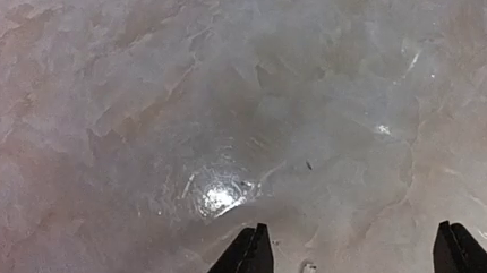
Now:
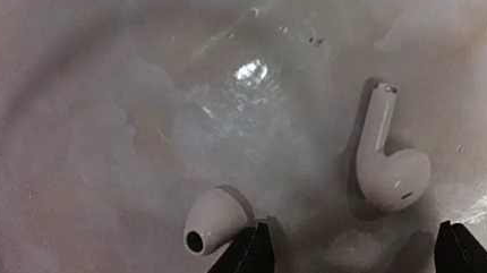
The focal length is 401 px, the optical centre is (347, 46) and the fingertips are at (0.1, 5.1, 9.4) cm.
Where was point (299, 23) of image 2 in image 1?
[267, 233]
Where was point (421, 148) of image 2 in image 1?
out of view
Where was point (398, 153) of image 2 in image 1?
out of view
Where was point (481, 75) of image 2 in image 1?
[363, 257]
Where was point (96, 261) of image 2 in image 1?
out of view
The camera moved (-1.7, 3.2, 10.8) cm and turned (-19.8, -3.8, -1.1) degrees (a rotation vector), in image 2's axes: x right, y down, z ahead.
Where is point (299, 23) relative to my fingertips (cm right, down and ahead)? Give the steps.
Same point in image 1: (267, 233)
Lens distortion: too large to triangulate
Estimated depth ~ 10.4 cm
Right of the camera = (x - centre x) * depth / focal length = (299 - 347) * 10.4 / 401 = -1.2 cm
Down from the camera = (y - centre y) * depth / focal length = (23 - 46) * 10.4 / 401 = -0.6 cm
Offset = (right, down, depth) - fingertips = (-1.2, -0.6, 10.4) - (0.1, 5.1, 9.4) = (-1.3, -5.7, 1.0) cm
Would closing now pinch that exact spot? no
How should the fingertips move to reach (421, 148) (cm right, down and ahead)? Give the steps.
Same point in image 1: out of view, so can't triangulate
Estimated depth ~ 10.3 cm
Right of the camera = (x - centre x) * depth / focal length = (421 - 347) * 10.3 / 401 = 1.9 cm
Down from the camera = (y - centre y) * depth / focal length = (148 - 46) * 10.3 / 401 = 2.6 cm
Offset = (right, down, depth) - fingertips = (1.9, 2.6, 10.3) - (0.1, 5.1, 9.4) = (1.8, -2.5, 0.9) cm
Would closing now pinch that exact spot? no
